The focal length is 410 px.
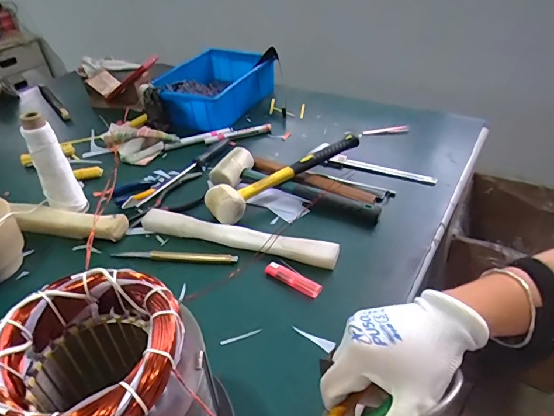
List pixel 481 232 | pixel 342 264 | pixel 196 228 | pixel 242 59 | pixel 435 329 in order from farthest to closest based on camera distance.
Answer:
pixel 481 232, pixel 242 59, pixel 196 228, pixel 342 264, pixel 435 329

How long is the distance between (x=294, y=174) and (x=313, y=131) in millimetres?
314

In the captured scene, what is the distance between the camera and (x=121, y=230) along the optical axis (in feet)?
2.018

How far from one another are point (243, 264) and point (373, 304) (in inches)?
6.99

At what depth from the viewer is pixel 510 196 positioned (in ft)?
4.174

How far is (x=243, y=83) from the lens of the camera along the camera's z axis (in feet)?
3.020

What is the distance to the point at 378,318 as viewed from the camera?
332mm

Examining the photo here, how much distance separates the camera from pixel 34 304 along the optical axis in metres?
0.299

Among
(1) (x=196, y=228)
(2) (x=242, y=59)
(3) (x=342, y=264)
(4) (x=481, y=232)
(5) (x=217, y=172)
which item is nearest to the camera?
(3) (x=342, y=264)

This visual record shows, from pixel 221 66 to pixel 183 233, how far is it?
62.9 centimetres

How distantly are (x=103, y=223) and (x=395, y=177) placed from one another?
48.7 centimetres

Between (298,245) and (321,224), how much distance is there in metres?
0.075

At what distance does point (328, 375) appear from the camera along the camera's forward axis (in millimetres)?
316

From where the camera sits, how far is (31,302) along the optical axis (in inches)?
11.76

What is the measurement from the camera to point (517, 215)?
52.01 inches

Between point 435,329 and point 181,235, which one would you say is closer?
point 435,329

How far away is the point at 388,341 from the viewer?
309 millimetres

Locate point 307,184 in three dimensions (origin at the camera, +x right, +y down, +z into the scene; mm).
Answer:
(51, -38, 679)

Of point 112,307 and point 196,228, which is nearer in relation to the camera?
point 112,307

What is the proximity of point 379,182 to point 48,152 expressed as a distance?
0.536 meters

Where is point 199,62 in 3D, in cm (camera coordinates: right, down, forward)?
(-20.0, -37.6, 106.3)

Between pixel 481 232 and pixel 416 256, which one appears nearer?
pixel 416 256

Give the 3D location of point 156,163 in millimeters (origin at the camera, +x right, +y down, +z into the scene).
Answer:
(-236, -87, 807)
